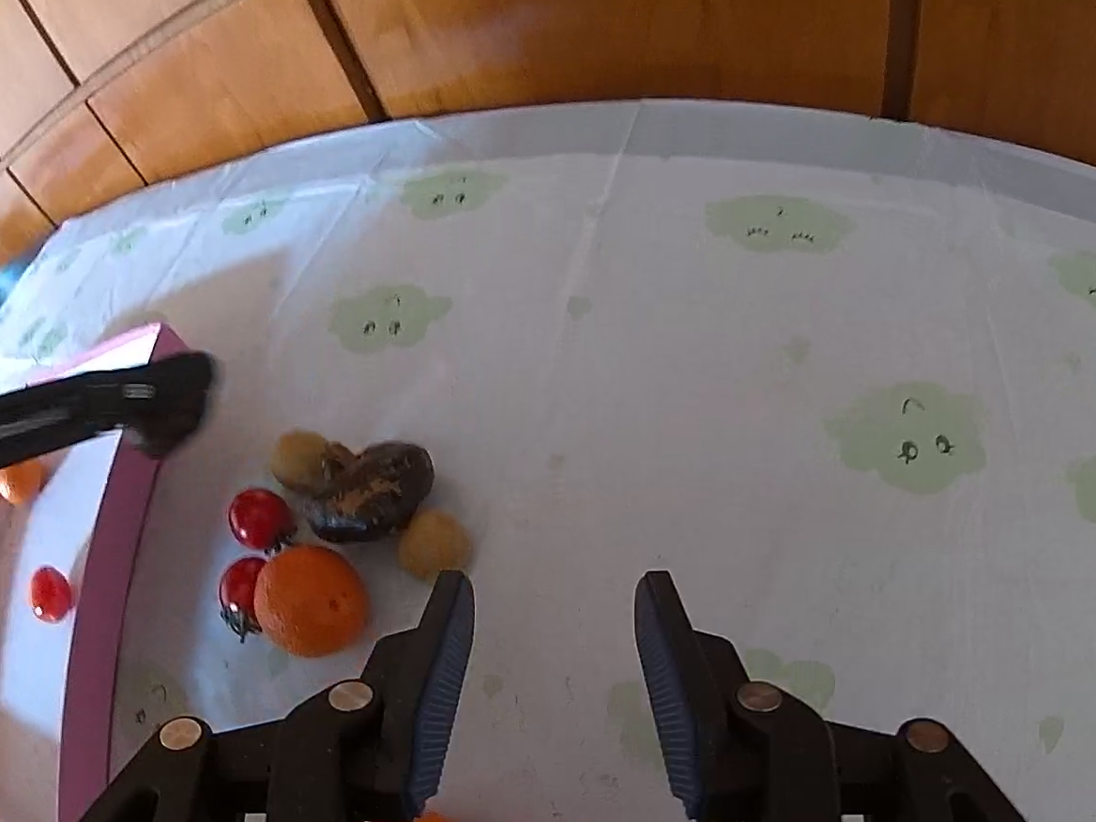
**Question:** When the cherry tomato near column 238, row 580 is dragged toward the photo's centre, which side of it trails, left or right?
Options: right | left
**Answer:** left

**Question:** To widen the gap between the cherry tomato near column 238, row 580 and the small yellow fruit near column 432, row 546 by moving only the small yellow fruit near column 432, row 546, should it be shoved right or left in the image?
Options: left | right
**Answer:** right

